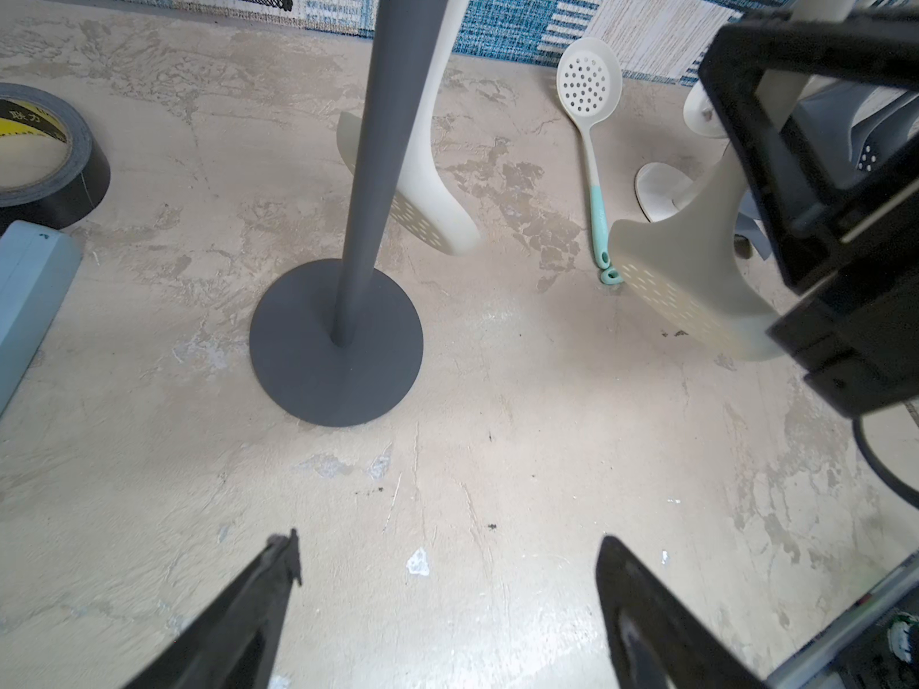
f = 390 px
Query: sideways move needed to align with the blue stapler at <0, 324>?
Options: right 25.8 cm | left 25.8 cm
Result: left 25.8 cm
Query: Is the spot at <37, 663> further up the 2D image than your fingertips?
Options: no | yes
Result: no
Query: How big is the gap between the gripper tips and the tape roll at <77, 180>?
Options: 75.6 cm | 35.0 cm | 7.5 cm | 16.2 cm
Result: 35.0 cm
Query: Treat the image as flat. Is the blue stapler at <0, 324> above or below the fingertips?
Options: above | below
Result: above
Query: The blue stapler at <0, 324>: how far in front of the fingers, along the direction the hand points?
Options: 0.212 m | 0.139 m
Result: 0.139 m
